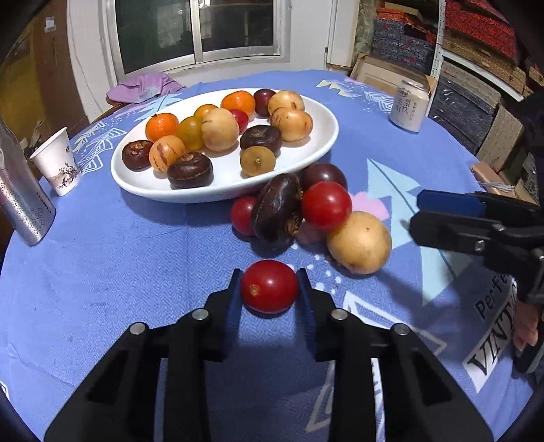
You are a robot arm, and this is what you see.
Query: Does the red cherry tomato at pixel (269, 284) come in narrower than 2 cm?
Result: No
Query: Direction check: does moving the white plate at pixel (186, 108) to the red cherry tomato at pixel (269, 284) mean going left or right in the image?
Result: Right
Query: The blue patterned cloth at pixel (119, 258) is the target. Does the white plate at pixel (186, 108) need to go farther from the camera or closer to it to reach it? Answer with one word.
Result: Closer
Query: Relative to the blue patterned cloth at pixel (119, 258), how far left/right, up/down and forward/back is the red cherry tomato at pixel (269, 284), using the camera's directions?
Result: Right by 12.0 cm; down by 0.2 cm; back by 3.6 cm
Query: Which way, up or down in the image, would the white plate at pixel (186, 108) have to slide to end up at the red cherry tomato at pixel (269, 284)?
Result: Down
